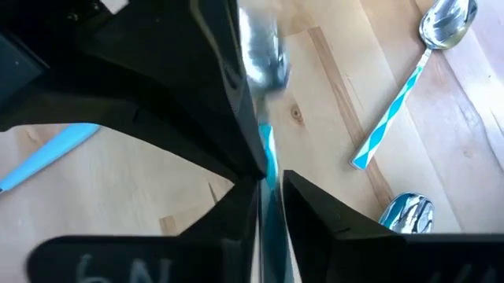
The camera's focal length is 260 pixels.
What is the forward (approach-axis) distance from the jaw tips to the light blue handle at (268, 161) in mm? Use a full sentence.
The approach depth from the fingertips to the light blue handle at (268, 161) is about 6 millimetres.
What lateral and vertical jog brings the TCP onto the line toward the light blue handle at (268, 161) in mm? Use a full sentence.
In its own frame, the gripper should go toward the light blue handle at (268, 161) by 3 millimetres to the left and 8 millimetres up.
